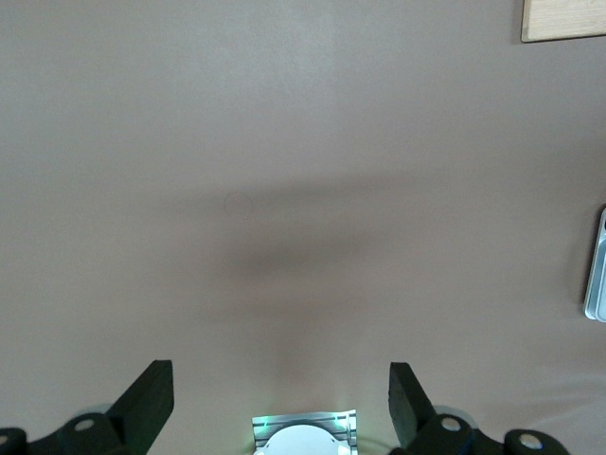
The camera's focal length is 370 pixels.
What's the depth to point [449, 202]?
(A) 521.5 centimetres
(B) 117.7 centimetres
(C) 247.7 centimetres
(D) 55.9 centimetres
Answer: D
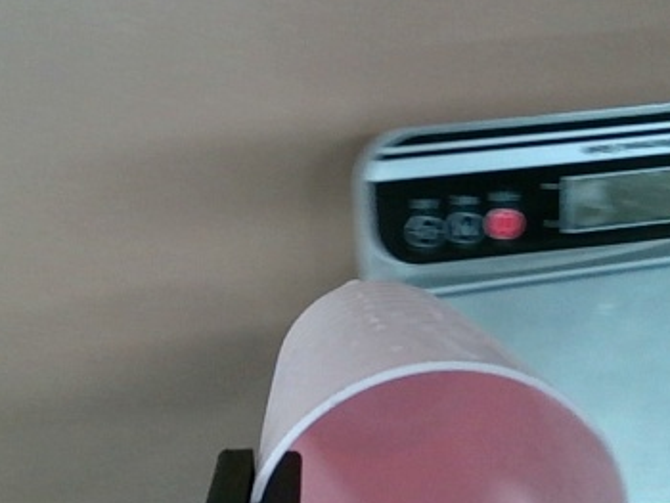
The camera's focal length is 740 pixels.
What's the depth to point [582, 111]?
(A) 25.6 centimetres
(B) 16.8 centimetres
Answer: A
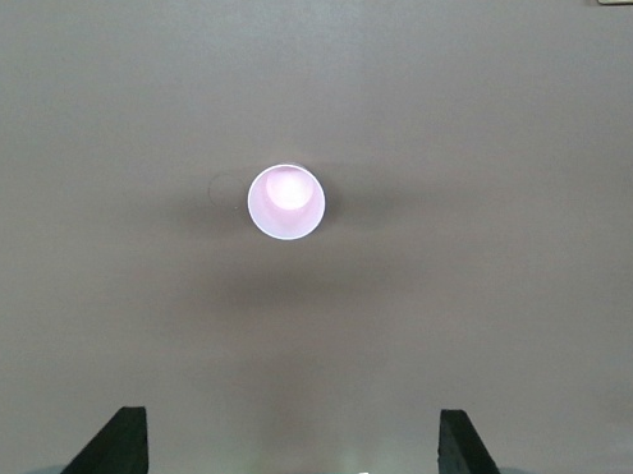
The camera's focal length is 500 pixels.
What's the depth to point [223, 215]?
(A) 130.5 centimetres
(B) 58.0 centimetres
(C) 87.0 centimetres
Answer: B
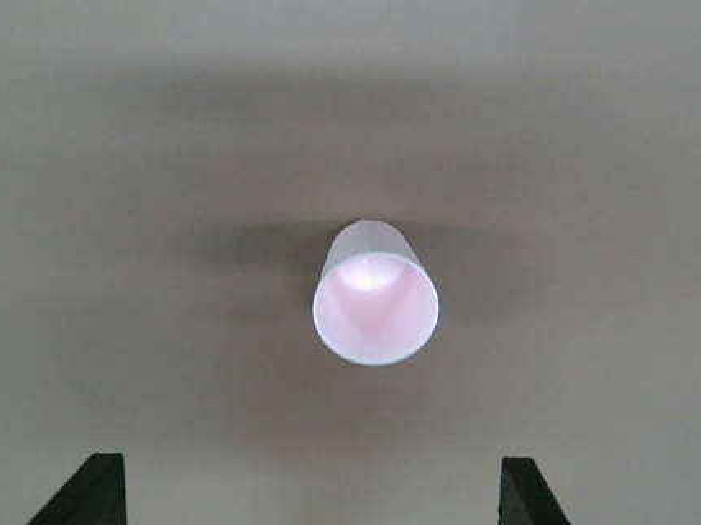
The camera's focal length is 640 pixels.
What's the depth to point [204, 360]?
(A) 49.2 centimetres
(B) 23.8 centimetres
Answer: A
